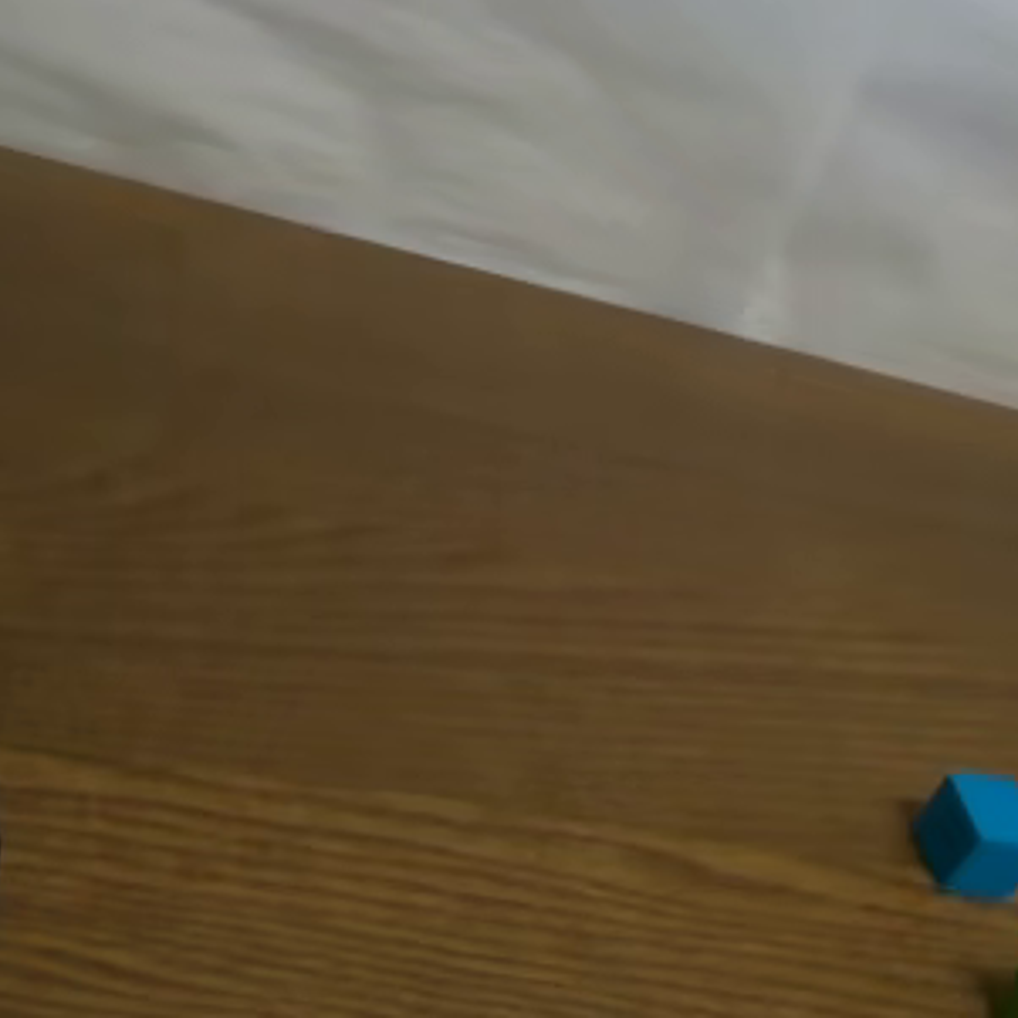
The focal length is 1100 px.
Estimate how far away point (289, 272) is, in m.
0.566
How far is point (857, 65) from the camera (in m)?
0.595
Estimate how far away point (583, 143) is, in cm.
60.8
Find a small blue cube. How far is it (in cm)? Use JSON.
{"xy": [975, 830], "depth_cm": 33.5}
